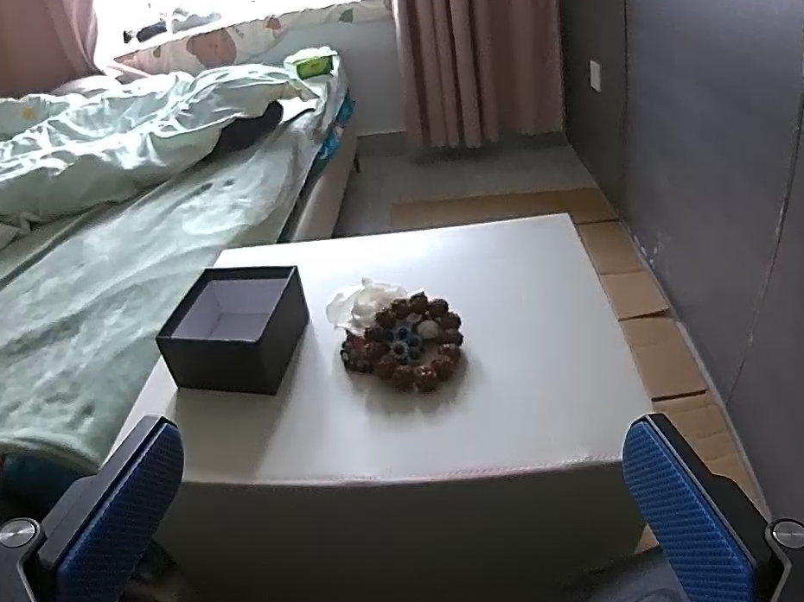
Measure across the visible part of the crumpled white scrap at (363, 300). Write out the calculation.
True size ~ 6.0 cm
Edge pixels: (333, 326), (384, 283)
Size in pixels = sqrt((384 - 333)**2 + (326 - 283)**2) = 67 px
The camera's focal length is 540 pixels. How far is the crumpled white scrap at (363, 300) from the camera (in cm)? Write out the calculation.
Distance = focal length * true size / size in pixels = 540 * 6.0 / 67 = 48.4 cm
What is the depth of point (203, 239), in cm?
71.4
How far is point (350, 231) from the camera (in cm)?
162.0
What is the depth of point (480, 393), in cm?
40.4
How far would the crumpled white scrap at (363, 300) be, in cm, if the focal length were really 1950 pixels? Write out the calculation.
Distance = focal length * true size / size in pixels = 1950 * 6.0 / 67 = 174.6 cm
